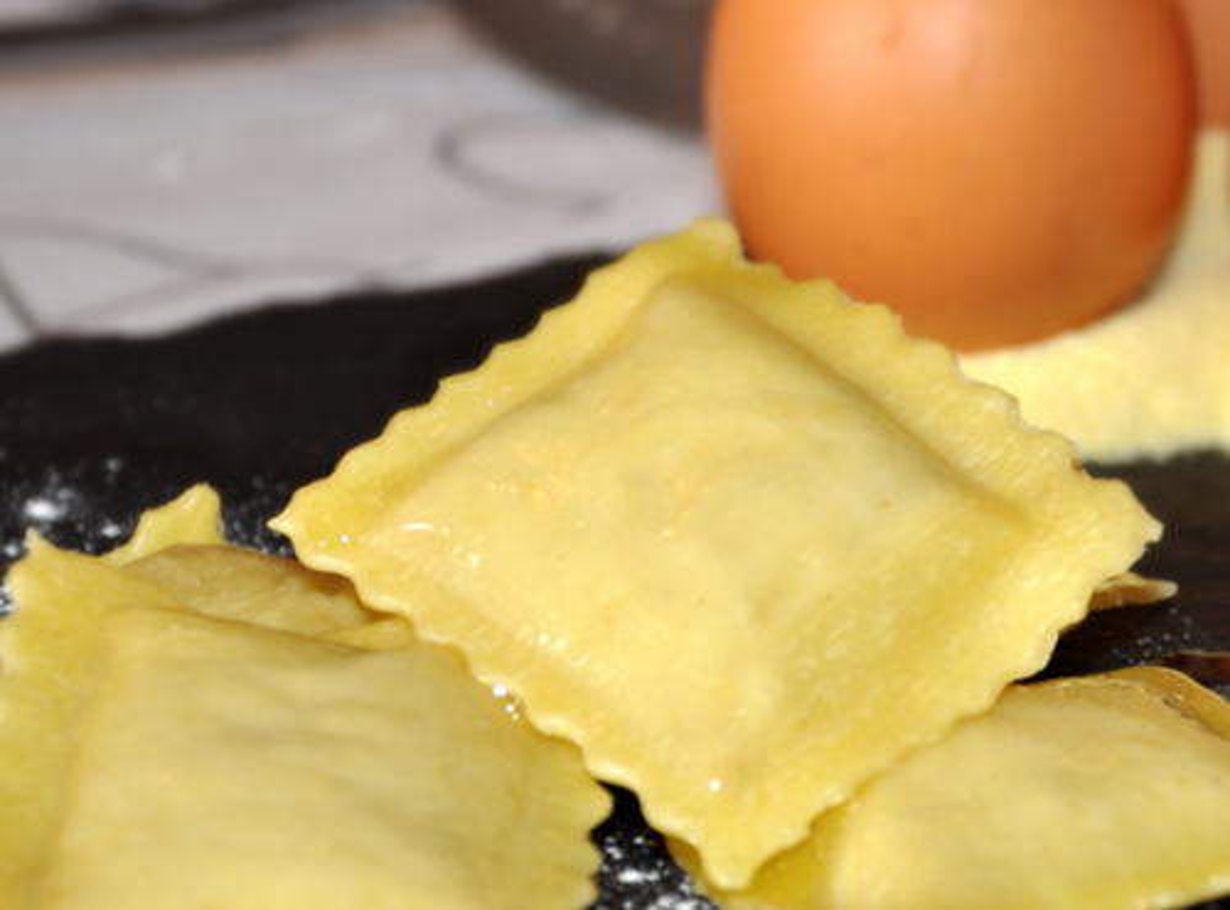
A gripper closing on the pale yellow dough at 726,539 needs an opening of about 4.5 cm.
